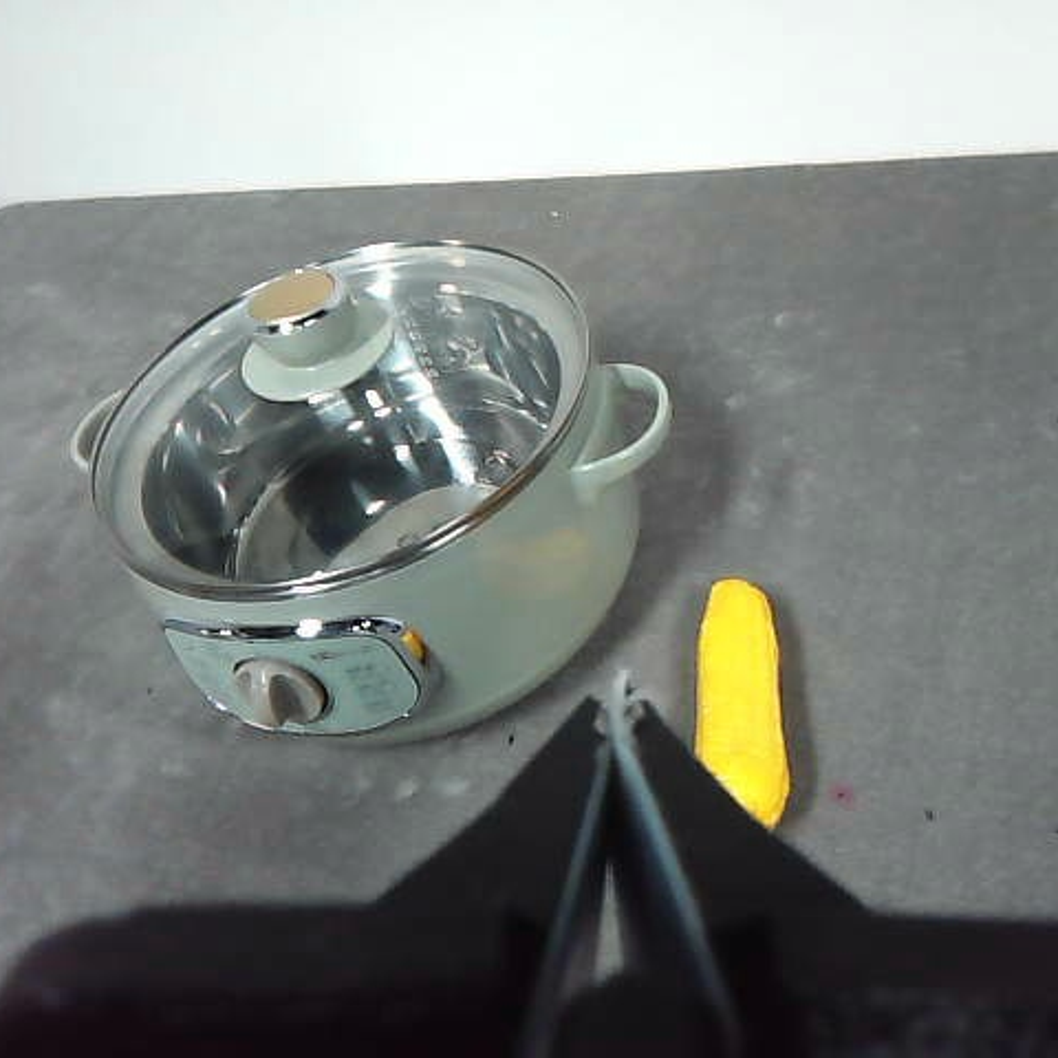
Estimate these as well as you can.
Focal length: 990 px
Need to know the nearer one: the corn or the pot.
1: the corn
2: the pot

1

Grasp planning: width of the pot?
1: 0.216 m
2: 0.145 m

1

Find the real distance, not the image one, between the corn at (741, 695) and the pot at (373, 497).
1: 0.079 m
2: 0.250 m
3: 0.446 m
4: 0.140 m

2

